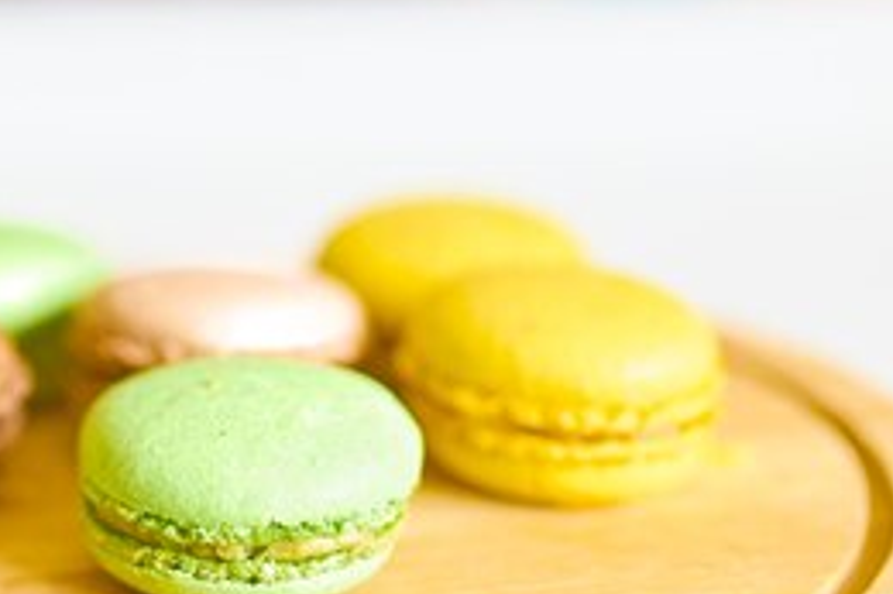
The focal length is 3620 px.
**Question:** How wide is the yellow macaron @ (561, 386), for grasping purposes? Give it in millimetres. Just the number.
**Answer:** 49

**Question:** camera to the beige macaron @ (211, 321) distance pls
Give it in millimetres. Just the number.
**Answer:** 555

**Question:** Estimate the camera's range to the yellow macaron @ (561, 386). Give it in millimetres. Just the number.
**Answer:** 532

